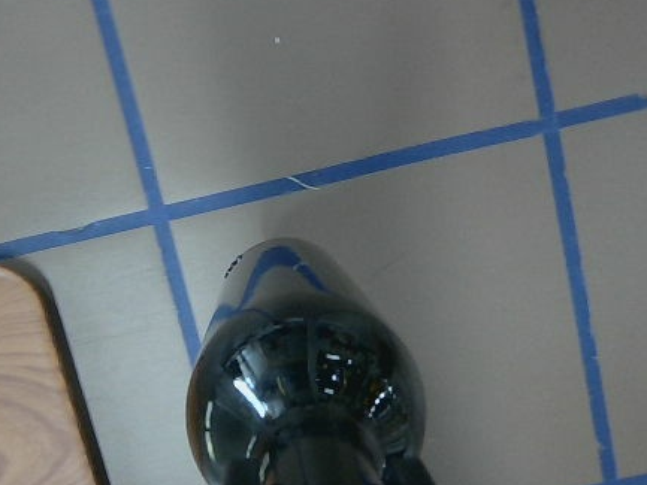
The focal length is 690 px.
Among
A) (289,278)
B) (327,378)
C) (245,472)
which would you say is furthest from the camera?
(289,278)

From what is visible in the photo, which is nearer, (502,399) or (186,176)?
(186,176)

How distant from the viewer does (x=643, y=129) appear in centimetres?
43.7

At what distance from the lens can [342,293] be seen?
0.227 meters

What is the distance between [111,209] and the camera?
0.428 metres

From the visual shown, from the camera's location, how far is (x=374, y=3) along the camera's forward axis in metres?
0.418

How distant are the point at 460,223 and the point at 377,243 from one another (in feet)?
0.176

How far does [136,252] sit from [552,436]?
0.971 ft

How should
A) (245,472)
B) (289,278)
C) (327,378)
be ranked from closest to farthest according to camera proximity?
(245,472), (327,378), (289,278)

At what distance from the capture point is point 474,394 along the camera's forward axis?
0.457 metres

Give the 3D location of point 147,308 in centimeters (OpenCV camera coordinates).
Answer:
(-11.3, 4.2, 43.8)

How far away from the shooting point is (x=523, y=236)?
0.443 meters

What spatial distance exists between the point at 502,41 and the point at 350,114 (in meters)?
0.100

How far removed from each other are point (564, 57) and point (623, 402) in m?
0.224

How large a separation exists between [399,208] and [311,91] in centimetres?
9.0

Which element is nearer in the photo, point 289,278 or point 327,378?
point 327,378

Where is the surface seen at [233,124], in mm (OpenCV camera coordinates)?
(-55, -73, 424)

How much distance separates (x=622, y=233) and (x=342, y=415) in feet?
1.074

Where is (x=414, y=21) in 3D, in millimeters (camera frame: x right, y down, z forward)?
(54, -132, 421)

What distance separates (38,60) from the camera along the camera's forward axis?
41.2 centimetres

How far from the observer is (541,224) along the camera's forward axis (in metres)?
0.443

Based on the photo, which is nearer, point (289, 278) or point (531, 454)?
point (289, 278)

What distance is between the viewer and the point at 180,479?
456 mm
